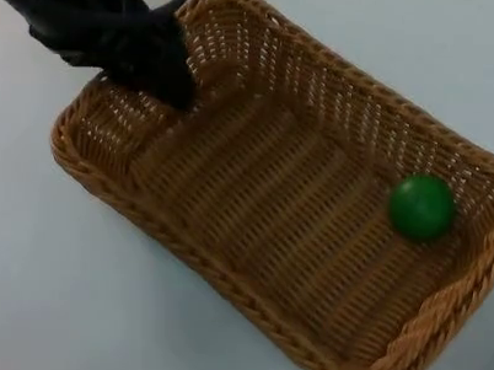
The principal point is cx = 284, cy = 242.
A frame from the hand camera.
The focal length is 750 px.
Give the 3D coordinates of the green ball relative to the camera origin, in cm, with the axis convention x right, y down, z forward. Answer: (9.1, -2.9, 49.9)
